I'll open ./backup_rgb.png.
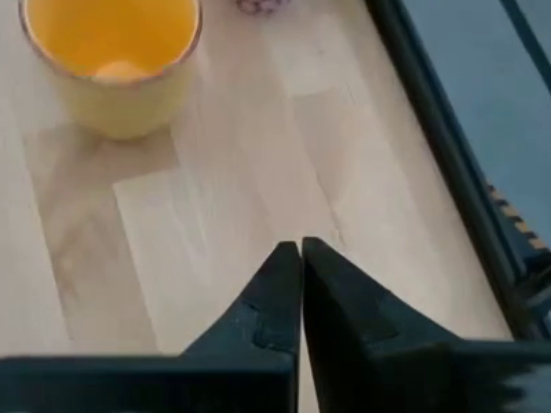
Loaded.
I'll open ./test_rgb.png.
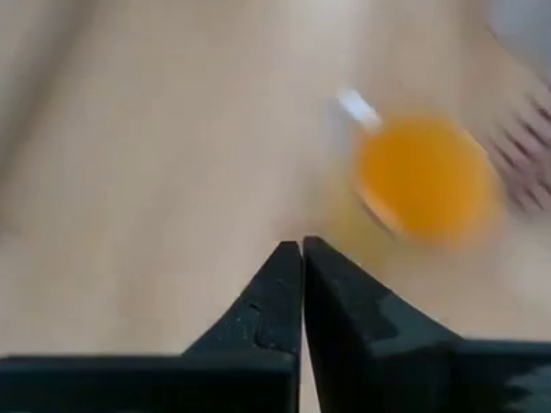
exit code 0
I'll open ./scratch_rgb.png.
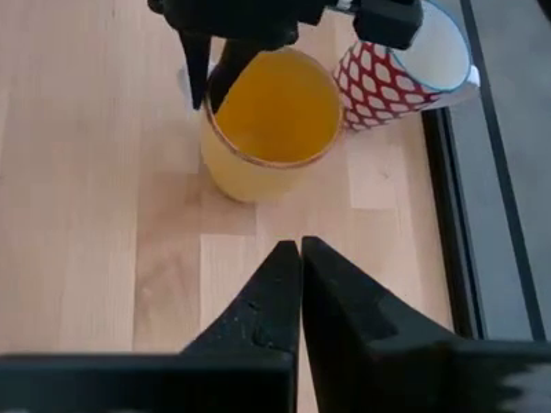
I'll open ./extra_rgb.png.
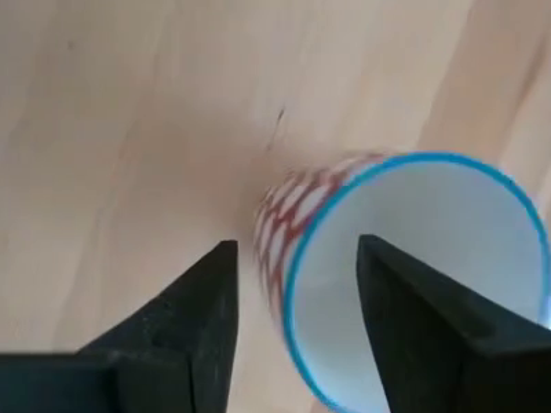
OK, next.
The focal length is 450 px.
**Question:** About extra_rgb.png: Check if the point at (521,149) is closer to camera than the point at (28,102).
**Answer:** No

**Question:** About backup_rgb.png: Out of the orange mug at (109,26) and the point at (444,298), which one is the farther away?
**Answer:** point at (444,298)

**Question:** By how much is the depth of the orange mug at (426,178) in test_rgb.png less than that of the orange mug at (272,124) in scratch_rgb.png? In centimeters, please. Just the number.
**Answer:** 7.4

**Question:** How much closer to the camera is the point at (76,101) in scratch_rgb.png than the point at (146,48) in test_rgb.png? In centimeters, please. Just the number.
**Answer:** 5.5

